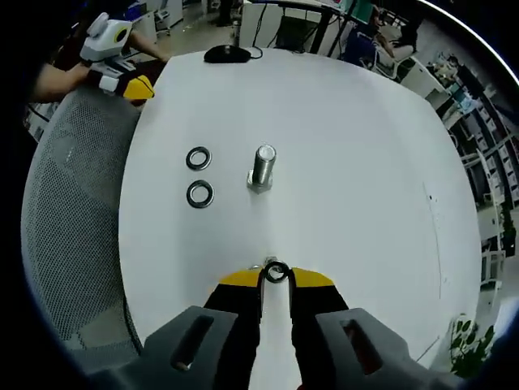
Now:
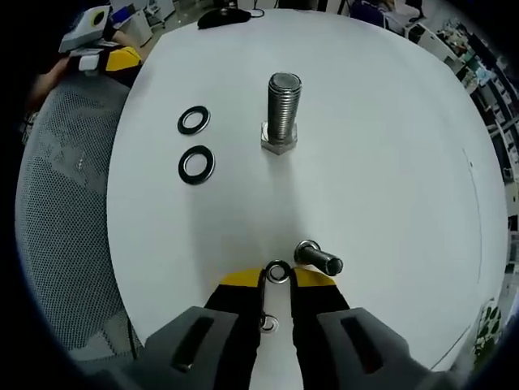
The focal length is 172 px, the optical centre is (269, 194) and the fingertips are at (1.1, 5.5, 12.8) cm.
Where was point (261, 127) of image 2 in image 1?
[248, 173]
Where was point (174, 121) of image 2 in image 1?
[182, 155]
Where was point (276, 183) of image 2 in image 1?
[255, 214]
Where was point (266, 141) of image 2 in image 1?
[250, 184]
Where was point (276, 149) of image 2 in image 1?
[257, 189]
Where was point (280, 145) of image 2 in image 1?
[260, 187]
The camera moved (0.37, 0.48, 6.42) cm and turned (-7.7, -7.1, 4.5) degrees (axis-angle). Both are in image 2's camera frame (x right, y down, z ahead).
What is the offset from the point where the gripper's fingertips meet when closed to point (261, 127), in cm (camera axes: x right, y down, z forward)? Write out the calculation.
Match in image 1: (248, 173)
Lens distortion: too large to triangulate
Estimated depth ≈ 14.9 cm
Right of the camera ≈ -0.8 cm
Down from the camera ≈ -6.1 cm
Offset = (right, down, depth) − fingertips = (-0.8, -6.1, 14.9) − (1.1, 5.5, 12.8) = (-1.9, -11.6, 2.1) cm
Is that point where the fingertips would close? no
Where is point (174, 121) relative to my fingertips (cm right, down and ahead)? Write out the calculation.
Match in image 1: (182, 155)
Lens distortion: too large to triangulate
Estimated depth ≈ 15.2 cm
Right of the camera ≈ -10.2 cm
Down from the camera ≈ -7.8 cm
Offset = (right, down, depth) − fingertips = (-10.2, -7.8, 15.2) − (1.1, 5.5, 12.8) = (-11.3, -13.3, 2.4) cm
Is that point where the fingertips would close? no
